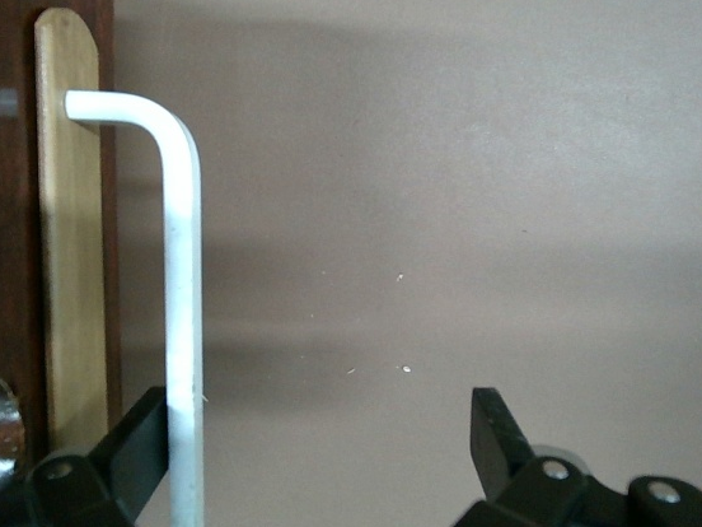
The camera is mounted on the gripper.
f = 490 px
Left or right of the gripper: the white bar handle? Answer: left
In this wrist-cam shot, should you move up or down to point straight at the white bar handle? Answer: up
